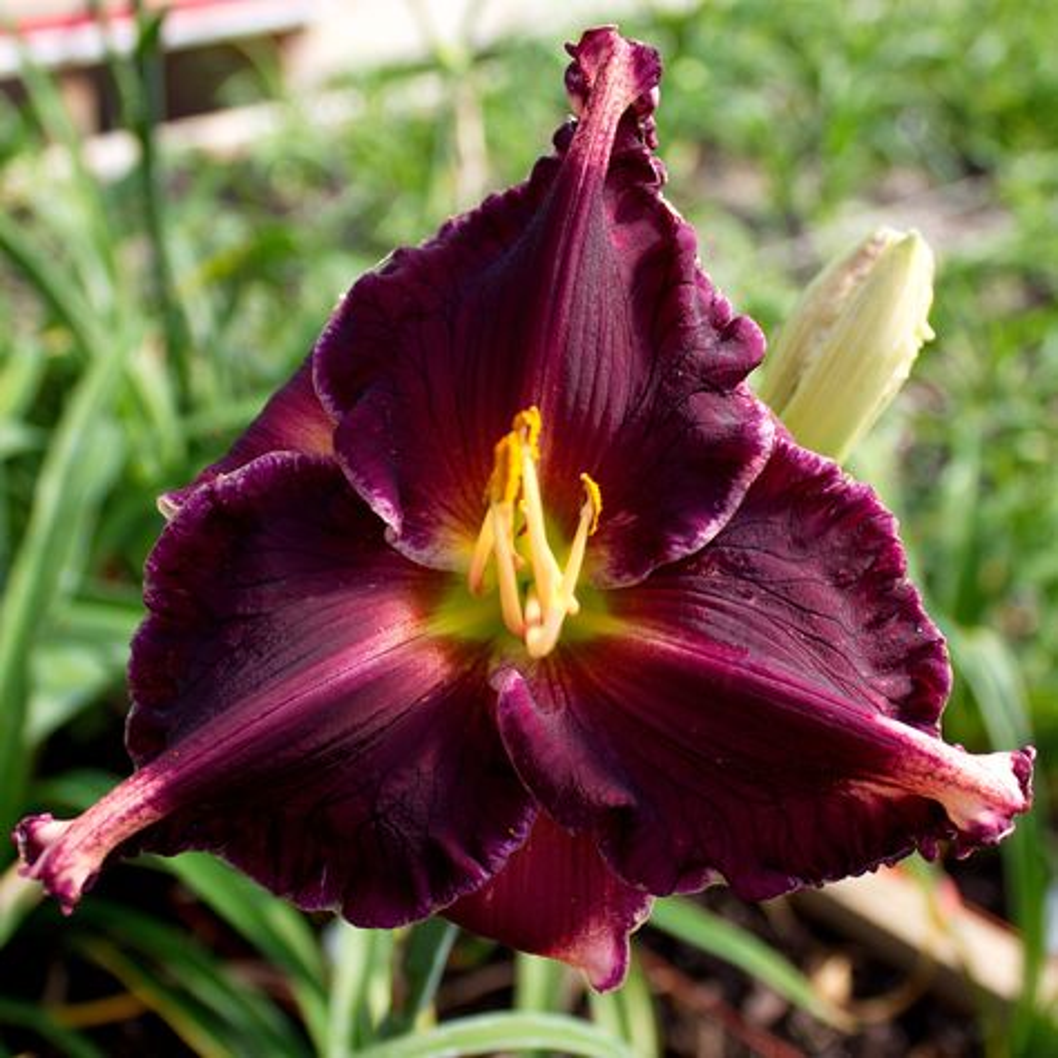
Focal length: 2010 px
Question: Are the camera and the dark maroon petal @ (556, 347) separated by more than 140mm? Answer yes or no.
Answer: yes

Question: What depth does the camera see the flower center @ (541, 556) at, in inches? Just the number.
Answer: 11.1

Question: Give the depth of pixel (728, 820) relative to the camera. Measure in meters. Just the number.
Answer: 0.275

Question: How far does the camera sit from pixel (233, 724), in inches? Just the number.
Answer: 10.6

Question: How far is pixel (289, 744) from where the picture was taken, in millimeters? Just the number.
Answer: 272

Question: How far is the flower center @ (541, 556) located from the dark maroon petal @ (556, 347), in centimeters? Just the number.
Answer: 3.0

